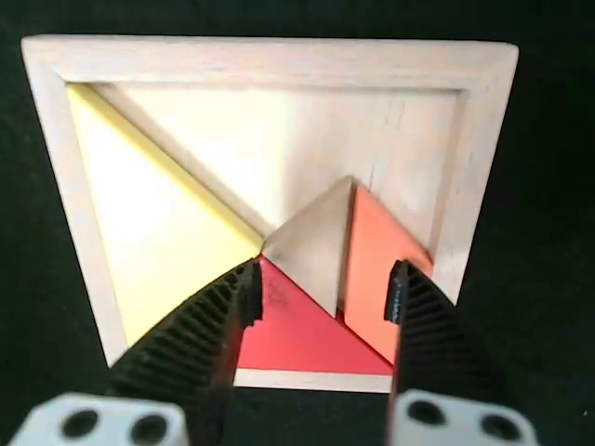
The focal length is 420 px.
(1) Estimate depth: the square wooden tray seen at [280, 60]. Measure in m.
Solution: 0.111 metres
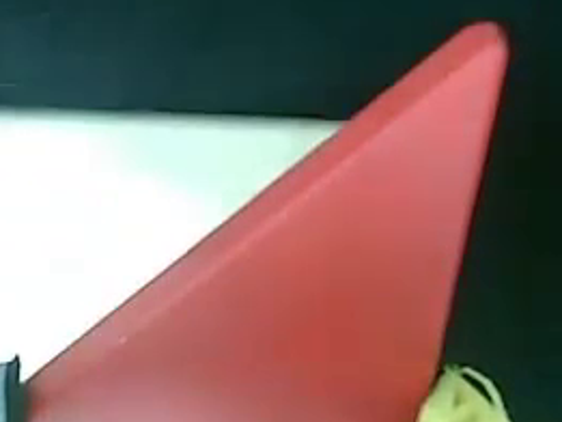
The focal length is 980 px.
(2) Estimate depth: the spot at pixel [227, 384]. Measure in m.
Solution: 0.127 metres
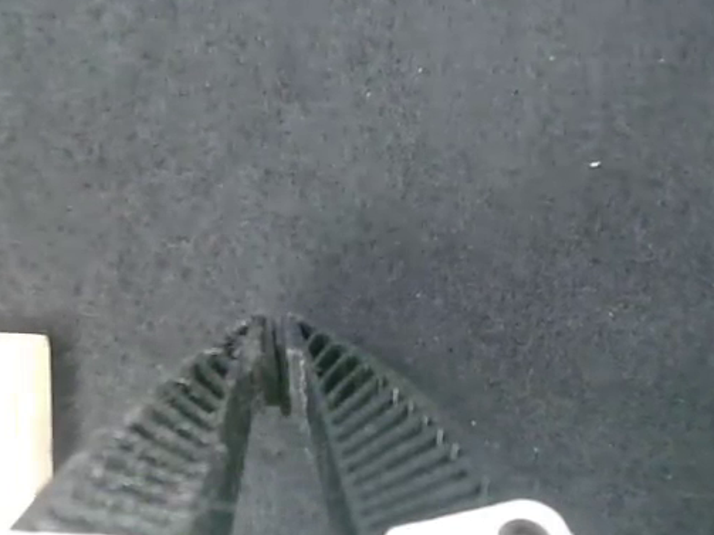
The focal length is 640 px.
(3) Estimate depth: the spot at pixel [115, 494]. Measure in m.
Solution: 0.083 metres
